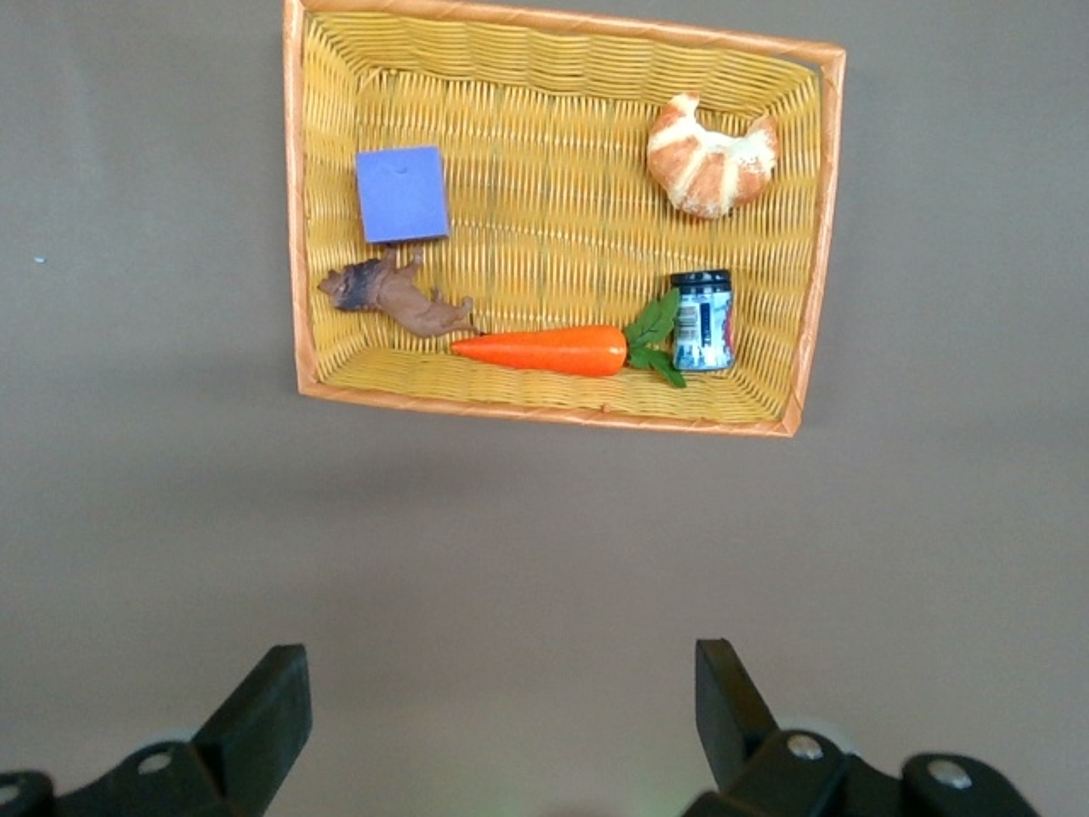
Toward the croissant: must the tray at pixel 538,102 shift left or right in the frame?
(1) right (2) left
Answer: 1
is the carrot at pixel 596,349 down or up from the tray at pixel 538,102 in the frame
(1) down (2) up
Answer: 1
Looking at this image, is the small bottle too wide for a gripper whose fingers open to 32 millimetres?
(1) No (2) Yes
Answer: 2
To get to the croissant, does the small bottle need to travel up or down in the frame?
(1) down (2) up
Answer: 2
